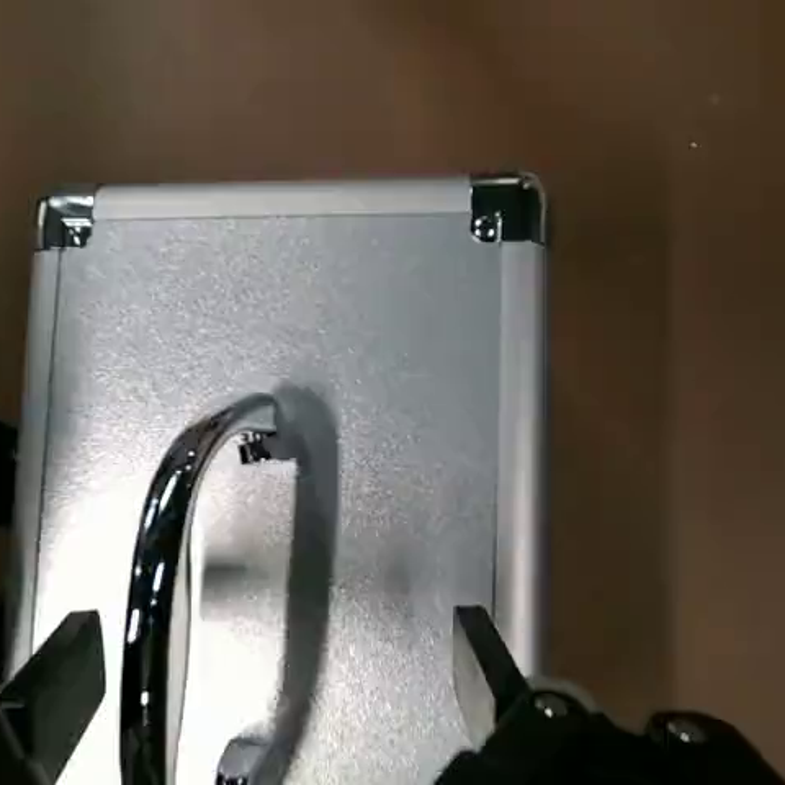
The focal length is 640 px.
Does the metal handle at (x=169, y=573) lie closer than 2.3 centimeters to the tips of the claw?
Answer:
No.
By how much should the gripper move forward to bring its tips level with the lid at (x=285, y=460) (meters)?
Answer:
Close to 0.025 meters.
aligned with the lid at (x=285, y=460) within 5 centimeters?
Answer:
Yes.
